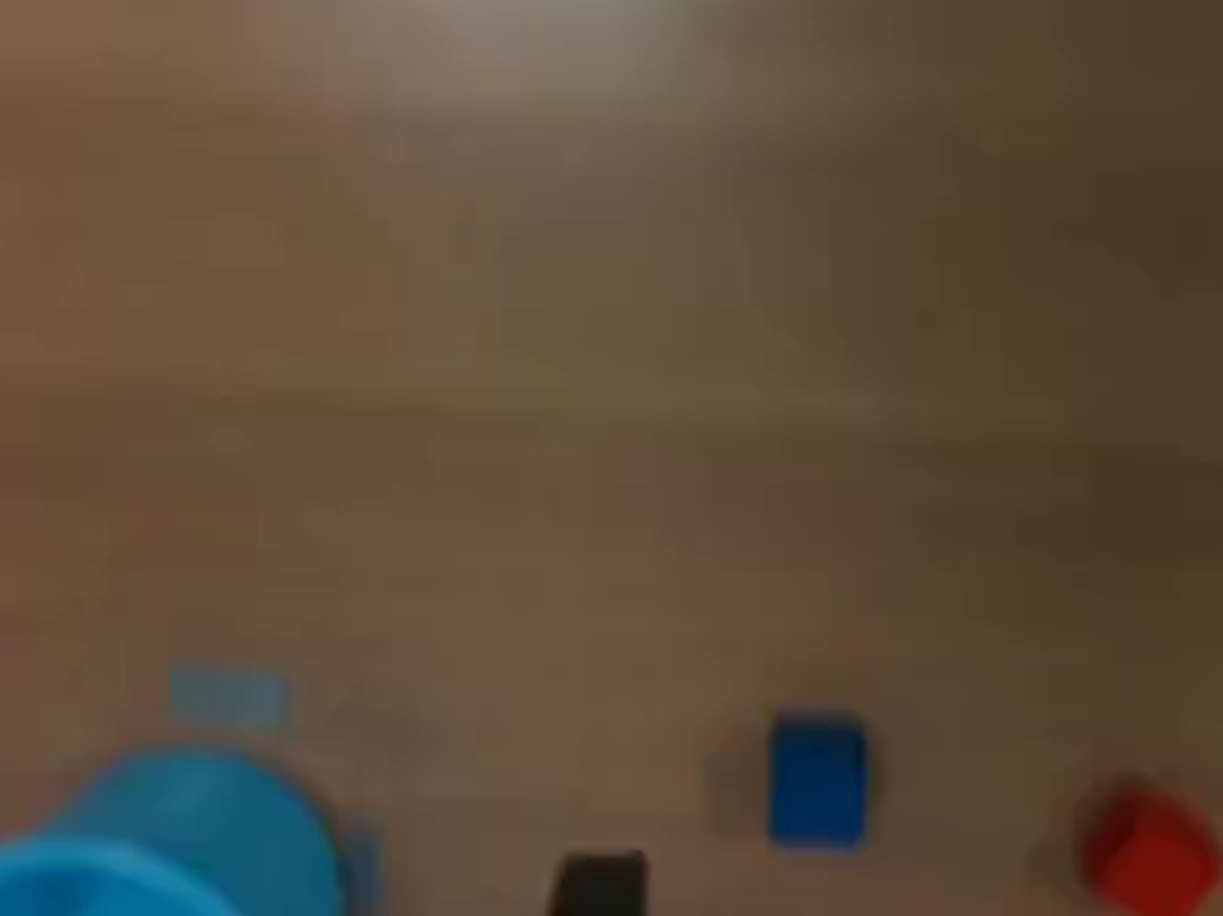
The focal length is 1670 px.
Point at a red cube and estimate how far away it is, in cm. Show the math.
Pixel: (1153, 857)
Endpoints: (1120, 909), (1187, 808)
Size in pixels = √((1187 - 1120)² + (909 - 808)²) = 121 px
Real size ≈ 3.3 cm
Depth = focal length × real size / size in pixels = 1670 × 3.3 / 121 = 45.5 cm
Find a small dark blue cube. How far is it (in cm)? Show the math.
Pixel: (818, 807)
Endpoints: (818, 714), (818, 846)
Size in pixels = 846 - 714 = 132 px
Real size ≈ 3.5 cm
Depth = focal length × real size / size in pixels = 1670 × 3.5 / 132 = 44.3 cm
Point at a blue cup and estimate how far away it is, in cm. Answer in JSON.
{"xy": [190, 857], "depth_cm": 40.4}
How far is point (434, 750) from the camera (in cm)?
46.3
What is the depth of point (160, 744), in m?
0.466
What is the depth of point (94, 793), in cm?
44.2
